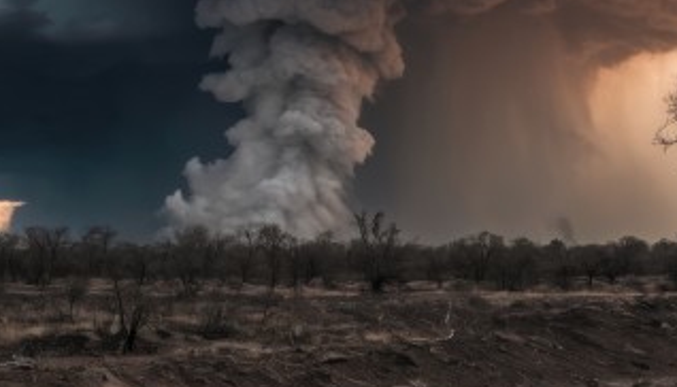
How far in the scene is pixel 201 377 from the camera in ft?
50.7

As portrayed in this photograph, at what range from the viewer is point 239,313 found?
33.0 m

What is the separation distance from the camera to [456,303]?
3821cm

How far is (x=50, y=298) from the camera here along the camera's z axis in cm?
4555

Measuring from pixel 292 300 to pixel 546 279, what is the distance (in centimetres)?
3392

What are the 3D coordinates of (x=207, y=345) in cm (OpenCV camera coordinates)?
(-312, 366, 2152)

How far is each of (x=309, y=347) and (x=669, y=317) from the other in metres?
15.8

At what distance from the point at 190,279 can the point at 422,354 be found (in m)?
47.8

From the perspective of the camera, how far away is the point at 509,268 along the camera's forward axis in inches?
2746

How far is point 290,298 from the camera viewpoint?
153ft

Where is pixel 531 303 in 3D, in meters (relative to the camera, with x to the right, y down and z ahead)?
(8.92, 5.07, 39.48)

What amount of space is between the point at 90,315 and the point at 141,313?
28.8 feet

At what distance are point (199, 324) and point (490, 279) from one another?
159 ft

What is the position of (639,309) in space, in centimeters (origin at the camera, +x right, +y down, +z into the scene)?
(1077, 416, 3020)

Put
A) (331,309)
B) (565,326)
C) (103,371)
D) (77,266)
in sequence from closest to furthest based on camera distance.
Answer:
(103,371) → (565,326) → (331,309) → (77,266)

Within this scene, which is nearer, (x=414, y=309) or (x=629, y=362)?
(x=629, y=362)

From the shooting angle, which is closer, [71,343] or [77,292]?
[71,343]

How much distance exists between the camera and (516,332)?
78.0 feet

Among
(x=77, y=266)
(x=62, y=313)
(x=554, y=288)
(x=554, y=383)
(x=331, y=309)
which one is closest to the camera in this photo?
(x=554, y=383)

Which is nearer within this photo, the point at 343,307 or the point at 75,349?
the point at 75,349

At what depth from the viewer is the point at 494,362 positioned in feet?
66.3

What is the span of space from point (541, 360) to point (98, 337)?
424 inches

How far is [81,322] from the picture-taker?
1074 inches
